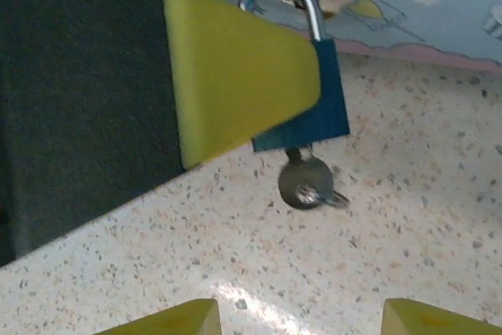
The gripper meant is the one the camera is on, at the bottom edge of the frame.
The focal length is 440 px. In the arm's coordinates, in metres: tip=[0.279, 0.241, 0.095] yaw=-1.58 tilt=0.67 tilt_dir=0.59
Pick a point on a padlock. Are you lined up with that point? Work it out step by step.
Padlock: pixel (323, 123)
Where the gripper would land if it went straight down: (389, 262)
Offset right in the image ≈ 0.002 m
Offset up in the image ≈ 0.043 m
Image right, in the arm's axes = (cos(yaw), sin(yaw)) = (cos(-1.58), sin(-1.58)) = (-0.009, -1.000)
Image up, in the arm's axes = (-sin(yaw), cos(yaw)) = (1.000, -0.009)
Move = offset right × image right + offset up × image up = 0.002 × (-0.009, -1.000) + 0.043 × (1.000, -0.009) = (0.043, -0.002) m
Goal = tip + move = (0.279, 0.241) + (0.043, -0.002) = (0.322, 0.239) m
Length of the move = √(0.043² + (-0.002)²) = 0.043 m
Lined up (within 0.02 m)? 0.043 ≥ 0.02, so no
